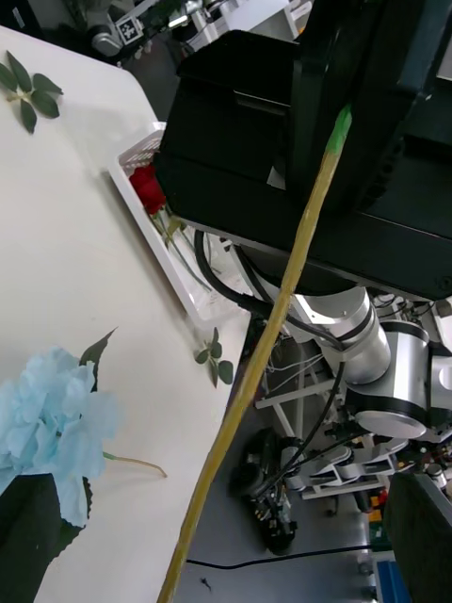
I'd like to know the distance between the spot at column 256, row 19 and the spot at column 74, row 6. Report lengths in m. A rough figure will do.
1.13 m

Next: depth of the spot at column 256, row 19 minus depth of the spot at column 334, row 178. Report lengths in m. A rough figure will do.
2.27 m

What depth would a depth sensor at the camera report for the spot at column 300, row 600 in m? A rough figure will do.
2.41 m

What's the range from the camera to the spot at column 77, row 59 in m? A rough figure will do.
0.68 m

Find the distance between the spot at column 74, row 6 and the camera. Report lengths in m. A rough figure will do.
1.94 m

Which object has the greater depth, the spot at column 183, row 91 or the spot at column 393, row 115?
the spot at column 183, row 91

